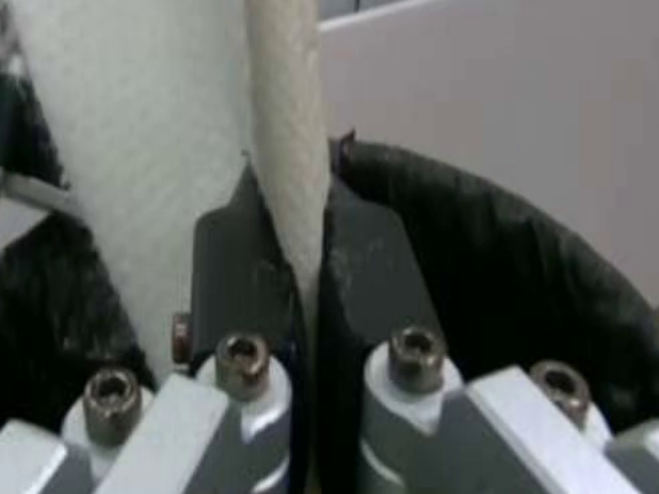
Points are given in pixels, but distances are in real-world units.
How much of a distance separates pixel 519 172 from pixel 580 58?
0.402 ft

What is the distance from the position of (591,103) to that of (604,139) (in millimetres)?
49

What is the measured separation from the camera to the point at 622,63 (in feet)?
2.793

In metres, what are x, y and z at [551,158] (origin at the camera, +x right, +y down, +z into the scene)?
(0.264, -0.082, 0.839)

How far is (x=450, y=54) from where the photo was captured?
2.377 ft

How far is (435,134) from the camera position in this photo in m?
0.745

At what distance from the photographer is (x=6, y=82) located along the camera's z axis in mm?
250

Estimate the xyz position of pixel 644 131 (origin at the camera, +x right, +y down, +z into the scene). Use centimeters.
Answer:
(39.9, -11.3, 90.5)

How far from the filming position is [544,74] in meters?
0.795

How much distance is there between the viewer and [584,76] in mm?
827

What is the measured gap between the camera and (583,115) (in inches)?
33.23

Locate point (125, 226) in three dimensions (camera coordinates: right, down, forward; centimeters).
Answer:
(-4.6, -0.3, 14.1)

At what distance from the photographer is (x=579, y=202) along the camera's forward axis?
88.4cm

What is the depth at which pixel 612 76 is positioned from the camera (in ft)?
2.787
